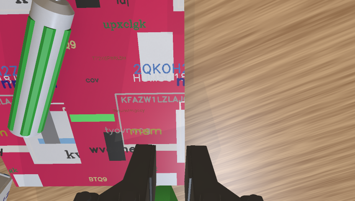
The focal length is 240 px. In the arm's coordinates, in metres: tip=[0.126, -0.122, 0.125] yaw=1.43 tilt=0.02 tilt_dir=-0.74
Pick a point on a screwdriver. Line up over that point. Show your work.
Screwdriver: at (40, 65)
Spot straight below the gripper: (172, 120)
Offset right in the image ≈ -0.061 m
Offset up in the image ≈ 0.040 m
Image right, in the arm's axes = (cos(yaw), sin(yaw)) = (cos(1.43), sin(1.43)) = (0.140, 0.990)
Image up, in the arm's axes = (-sin(yaw), cos(yaw)) = (-0.990, 0.140)
Move = offset right * image right + offset up * image up = -0.061 * (0.140, 0.990) + 0.040 * (-0.990, 0.140) = (-0.048, -0.055) m
Target = tip + move = (0.126, -0.122) + (-0.048, -0.055) = (0.078, -0.177) m
Distance to move = sqrt((-0.048)^2 + (-0.055)^2) = 0.073 m
Already lined up (within 0.02 m)? 0.073 >= 0.02, so no
